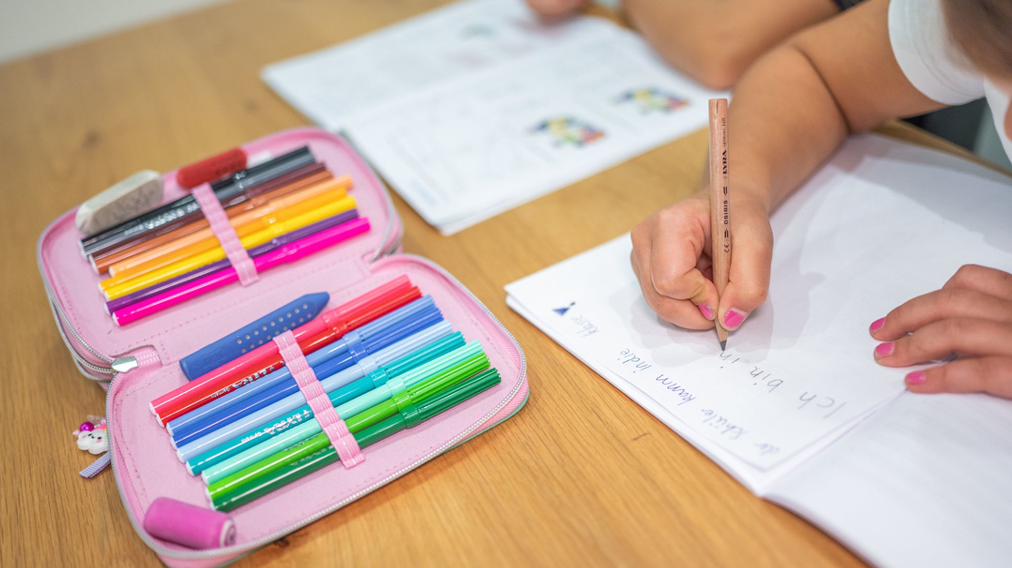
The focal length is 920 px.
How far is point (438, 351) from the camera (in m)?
0.398
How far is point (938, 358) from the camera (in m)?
0.375
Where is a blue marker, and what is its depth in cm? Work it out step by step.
Pixel: (333, 384)
Opposite edges: (179, 457), (458, 334)
Span in the image = √((458 - 179)² + (457 - 334)²) = 305 px
True span ≈ 13.1 cm
Depth = focal length × true span / span in the image = 920 × 13.1 / 305 = 39.5 cm
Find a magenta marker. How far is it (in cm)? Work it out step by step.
Pixel: (234, 276)
Opposite edges: (112, 318), (367, 222)
Span in the image = √((367 - 112)² + (318 - 222)²) = 272 px
True span ≈ 13.3 cm
Depth = focal length × true span / span in the image = 920 × 13.3 / 272 = 45.0 cm
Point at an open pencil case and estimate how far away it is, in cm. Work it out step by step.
Pixel: (232, 310)
Opposite edges: (86, 375), (503, 326)
Span in the image = √((503 - 86)² + (375 - 326)²) = 420 px
True span ≈ 19.2 cm
Depth = focal length × true span / span in the image = 920 × 19.2 / 420 = 42.1 cm
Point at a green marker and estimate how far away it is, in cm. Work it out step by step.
Pixel: (360, 438)
Opposite edges: (215, 508), (498, 375)
Span in the image = √((498 - 215)² + (508 - 375)²) = 313 px
True span ≈ 12.8 cm
Depth = focal length × true span / span in the image = 920 × 12.8 / 313 = 37.6 cm
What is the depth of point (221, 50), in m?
0.750
